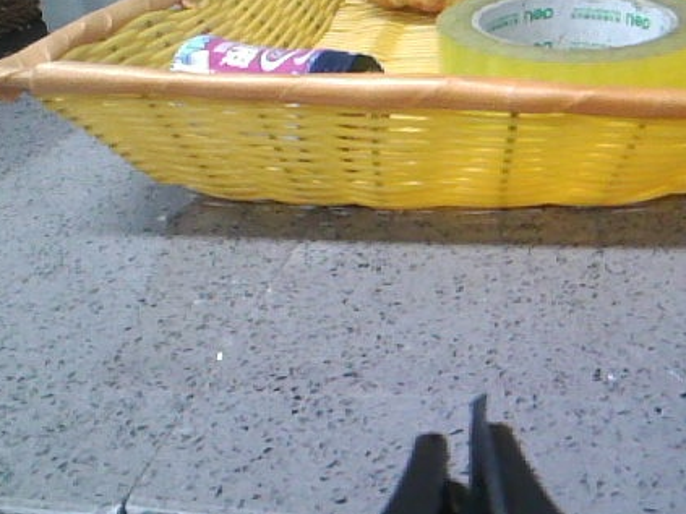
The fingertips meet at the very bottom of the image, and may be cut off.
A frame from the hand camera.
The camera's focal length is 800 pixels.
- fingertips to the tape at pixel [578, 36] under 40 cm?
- yes
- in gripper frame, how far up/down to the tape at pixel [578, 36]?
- The TCP, moving up or down in the gripper's frame to center on the tape at pixel [578, 36], needs to go 4.4 cm up.
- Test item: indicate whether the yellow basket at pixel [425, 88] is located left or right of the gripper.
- It's left for the yellow basket at pixel [425, 88].
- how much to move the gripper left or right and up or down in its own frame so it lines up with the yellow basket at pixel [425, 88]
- It's 1.2 cm to the left and 3.7 cm up in the gripper's frame.
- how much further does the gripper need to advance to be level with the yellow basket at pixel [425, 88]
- 15.8 cm.
